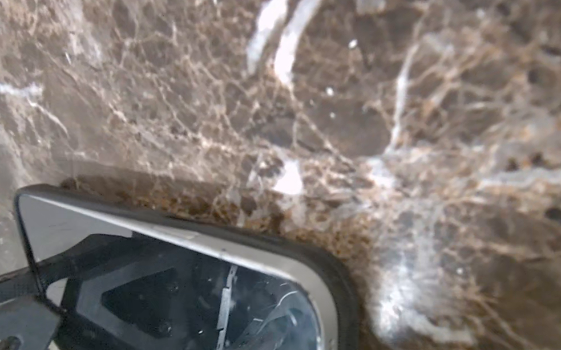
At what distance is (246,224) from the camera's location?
11.0 cm

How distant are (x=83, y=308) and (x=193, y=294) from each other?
0.073 meters

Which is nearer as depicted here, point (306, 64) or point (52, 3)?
point (306, 64)

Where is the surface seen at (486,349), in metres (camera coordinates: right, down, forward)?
(0.044, 0.035, 0.074)

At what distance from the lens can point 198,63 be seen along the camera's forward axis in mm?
109

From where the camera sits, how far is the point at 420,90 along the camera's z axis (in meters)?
0.075

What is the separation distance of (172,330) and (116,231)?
3.5 cm

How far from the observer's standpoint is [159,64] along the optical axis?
118 millimetres

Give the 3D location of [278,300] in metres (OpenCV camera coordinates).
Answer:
(0.000, 0.028, 0.089)

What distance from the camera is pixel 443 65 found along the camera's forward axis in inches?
2.84

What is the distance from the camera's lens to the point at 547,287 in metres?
0.065

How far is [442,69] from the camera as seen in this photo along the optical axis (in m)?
0.072

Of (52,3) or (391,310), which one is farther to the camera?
(52,3)

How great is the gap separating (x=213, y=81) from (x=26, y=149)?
113 millimetres

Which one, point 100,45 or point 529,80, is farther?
point 100,45

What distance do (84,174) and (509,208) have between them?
0.144m

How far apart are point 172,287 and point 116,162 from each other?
0.155ft

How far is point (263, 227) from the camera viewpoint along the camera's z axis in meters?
0.106

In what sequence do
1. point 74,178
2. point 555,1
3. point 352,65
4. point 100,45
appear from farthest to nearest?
1. point 74,178
2. point 100,45
3. point 352,65
4. point 555,1

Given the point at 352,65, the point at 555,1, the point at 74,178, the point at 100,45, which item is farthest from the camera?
the point at 74,178

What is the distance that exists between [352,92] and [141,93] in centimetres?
7.0

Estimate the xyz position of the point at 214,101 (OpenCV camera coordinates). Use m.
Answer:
(-0.017, -0.017, 0.108)

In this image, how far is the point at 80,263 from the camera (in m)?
0.152
